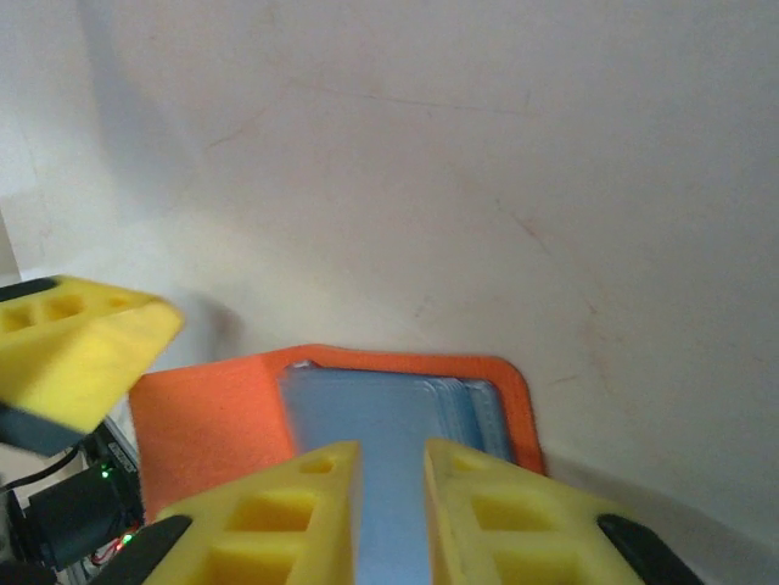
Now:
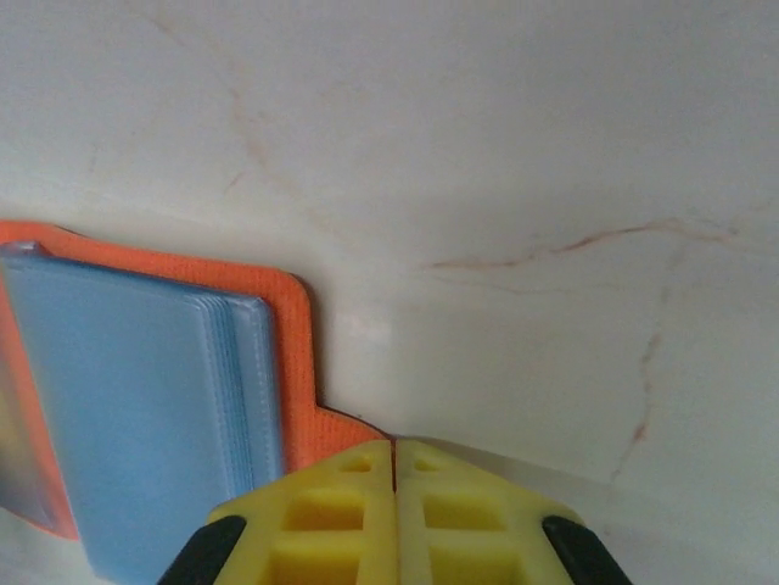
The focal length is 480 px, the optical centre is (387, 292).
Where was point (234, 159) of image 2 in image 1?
[571, 361]
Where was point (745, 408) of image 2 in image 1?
out of view
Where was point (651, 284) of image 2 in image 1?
out of view
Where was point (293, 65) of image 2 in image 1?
[673, 308]
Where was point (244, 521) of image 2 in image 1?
on the gripper
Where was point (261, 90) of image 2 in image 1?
[624, 317]
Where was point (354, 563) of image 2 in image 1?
on the gripper
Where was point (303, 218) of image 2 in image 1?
[635, 439]
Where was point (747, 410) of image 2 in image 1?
out of view
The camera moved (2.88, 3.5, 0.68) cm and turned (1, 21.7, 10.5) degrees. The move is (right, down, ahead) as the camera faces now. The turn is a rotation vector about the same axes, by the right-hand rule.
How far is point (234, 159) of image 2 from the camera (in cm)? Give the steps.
Same point in image 1: (571, 361)
Lens distortion: small
Without the rotation = (571, 361) rotated by (-1, -21.7, -10.5) degrees = (391, 348)
Parallax in y = 348 - 159 = 189 px
Pixels from centre = 348 - 292 = 56 px
Depth = (focal length * move down - pixels from centre * move ahead) / parallax = (480 * 3.5 - 56 * 0.68) / 189 = (1680 - 38.08) / 189 = 1641.92 / 189 = 8.7 cm
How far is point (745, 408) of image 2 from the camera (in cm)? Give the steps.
Same point in image 1: out of view, so can't triangulate
Depth ~ 7.2 cm
